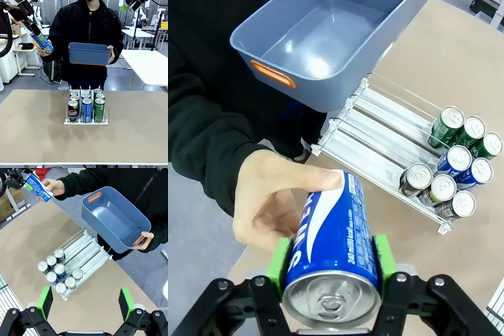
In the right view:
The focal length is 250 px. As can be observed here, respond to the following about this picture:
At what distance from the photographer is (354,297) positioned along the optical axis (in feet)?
0.37

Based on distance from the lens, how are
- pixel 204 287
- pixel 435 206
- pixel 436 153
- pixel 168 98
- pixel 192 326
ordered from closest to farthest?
1. pixel 192 326
2. pixel 168 98
3. pixel 435 206
4. pixel 436 153
5. pixel 204 287

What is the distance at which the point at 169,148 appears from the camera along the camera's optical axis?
0.30 meters

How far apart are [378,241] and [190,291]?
5.884 ft

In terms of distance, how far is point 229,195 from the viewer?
0.26 meters

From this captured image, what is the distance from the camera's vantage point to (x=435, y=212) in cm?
55.0

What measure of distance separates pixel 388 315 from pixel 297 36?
481 millimetres

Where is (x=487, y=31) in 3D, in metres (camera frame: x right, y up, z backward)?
(0.545, 0.491, -0.692)

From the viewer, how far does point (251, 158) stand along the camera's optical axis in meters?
0.24

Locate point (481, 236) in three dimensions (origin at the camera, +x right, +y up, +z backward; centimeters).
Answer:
(36.4, -17.1, -53.8)

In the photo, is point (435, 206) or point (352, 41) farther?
point (435, 206)

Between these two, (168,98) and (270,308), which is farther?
(168,98)

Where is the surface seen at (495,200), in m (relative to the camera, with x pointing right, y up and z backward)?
(0.411, -0.083, -0.556)

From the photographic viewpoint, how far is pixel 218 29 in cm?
36.0

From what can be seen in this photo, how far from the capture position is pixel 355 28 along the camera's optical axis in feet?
1.41

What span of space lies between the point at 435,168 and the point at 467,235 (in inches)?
7.56

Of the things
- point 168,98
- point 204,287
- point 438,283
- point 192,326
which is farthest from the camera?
point 204,287

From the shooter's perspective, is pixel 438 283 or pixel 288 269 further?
pixel 288 269

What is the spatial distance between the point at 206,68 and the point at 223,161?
0.778 feet

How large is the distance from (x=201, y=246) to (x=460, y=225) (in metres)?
1.56

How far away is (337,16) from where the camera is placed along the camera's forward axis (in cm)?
44.9

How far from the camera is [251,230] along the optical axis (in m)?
0.22

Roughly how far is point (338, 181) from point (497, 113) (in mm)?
656
